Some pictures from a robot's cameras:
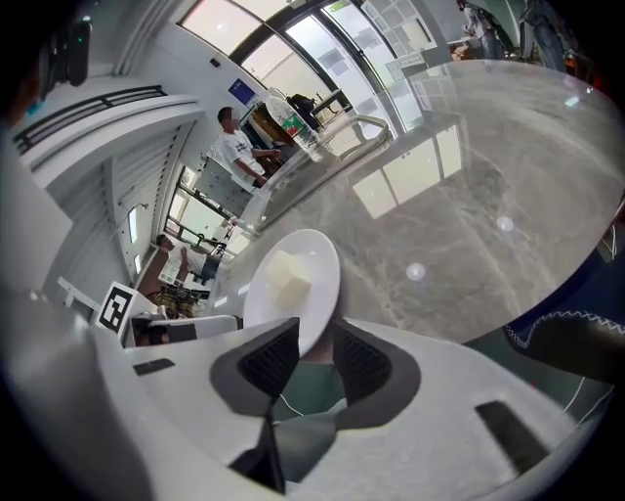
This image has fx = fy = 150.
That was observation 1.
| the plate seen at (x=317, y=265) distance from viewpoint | 14.9 cm |
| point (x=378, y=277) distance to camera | 10.8 cm |
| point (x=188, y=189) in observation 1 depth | 324.1 cm |
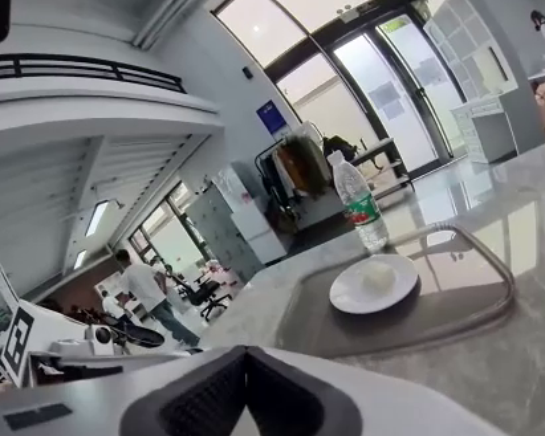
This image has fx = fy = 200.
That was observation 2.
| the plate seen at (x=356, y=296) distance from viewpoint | 31.9 cm |
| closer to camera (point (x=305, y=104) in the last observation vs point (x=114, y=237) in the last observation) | point (x=305, y=104) in the last observation |
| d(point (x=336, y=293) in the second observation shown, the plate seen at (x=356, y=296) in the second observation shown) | 3.9 cm |
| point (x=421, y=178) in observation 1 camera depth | 12.2 cm |
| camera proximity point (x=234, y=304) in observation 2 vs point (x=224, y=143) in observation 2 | point (x=234, y=304) in observation 2 |
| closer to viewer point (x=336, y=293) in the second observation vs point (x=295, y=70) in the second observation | point (x=336, y=293) in the second observation |
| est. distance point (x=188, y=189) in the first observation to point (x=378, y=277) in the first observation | 502.7 cm |
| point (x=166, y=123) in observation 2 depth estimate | 224.5 cm |
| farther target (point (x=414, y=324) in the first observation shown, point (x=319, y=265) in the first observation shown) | point (x=319, y=265) in the first observation shown |
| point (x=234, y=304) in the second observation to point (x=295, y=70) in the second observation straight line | 371.1 cm |
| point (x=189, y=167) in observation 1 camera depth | 260.5 cm |
